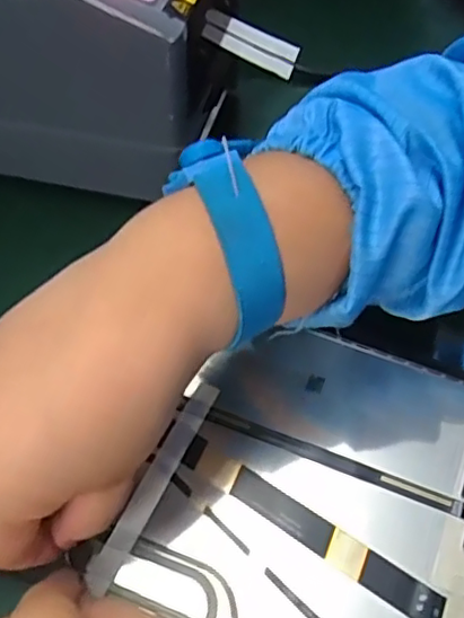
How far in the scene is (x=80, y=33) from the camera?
30.5 centimetres

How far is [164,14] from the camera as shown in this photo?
28.7 cm

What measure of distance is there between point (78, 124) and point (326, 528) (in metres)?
0.232

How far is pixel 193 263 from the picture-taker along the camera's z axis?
21.7 centimetres

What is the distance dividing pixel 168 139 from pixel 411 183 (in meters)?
0.156

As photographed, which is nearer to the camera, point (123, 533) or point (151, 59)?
point (123, 533)

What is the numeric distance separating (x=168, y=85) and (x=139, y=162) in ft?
0.183

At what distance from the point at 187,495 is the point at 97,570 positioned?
43 millimetres

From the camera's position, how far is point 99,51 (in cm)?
31.1

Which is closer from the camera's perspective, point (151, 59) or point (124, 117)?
point (151, 59)

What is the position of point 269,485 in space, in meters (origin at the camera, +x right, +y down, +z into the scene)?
(0.016, 0.072, 0.277)

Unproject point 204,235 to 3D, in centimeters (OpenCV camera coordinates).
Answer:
(-0.8, -2.5, 22.1)

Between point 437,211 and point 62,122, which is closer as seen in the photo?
point 437,211

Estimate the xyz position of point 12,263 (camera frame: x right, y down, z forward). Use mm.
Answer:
(-119, -26, 380)

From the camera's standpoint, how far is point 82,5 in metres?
0.293

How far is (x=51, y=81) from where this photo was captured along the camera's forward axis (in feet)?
1.091

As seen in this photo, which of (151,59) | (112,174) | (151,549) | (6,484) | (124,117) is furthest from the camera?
(112,174)

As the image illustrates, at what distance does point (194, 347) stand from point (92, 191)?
7.91 inches

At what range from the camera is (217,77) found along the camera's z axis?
0.347 meters

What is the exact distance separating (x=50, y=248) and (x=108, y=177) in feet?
0.168

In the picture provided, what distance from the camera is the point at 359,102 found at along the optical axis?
0.241 metres

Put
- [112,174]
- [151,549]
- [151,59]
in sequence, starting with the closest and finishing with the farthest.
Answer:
[151,549], [151,59], [112,174]

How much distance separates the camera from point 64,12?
299 mm
